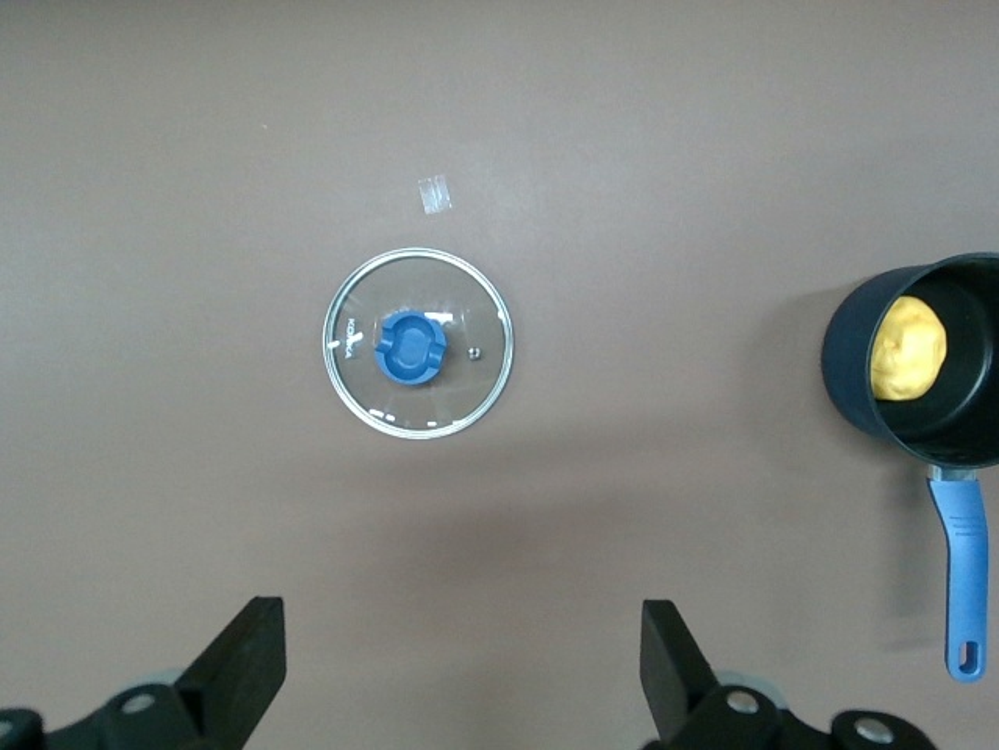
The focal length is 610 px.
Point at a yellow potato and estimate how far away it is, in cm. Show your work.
Location: (910, 342)
Opposite edges: (900, 400), (919, 300)
Size in pixels = √((919 − 900)² + (400 − 300)²) = 102 px
Physical size ≈ 8.4 cm
Distance = focal length × physical size ÷ size in pixels = 610 × 8.4 ÷ 102 = 50.2 cm
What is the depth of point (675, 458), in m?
0.559
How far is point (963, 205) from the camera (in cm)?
52.9
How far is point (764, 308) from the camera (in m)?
0.541
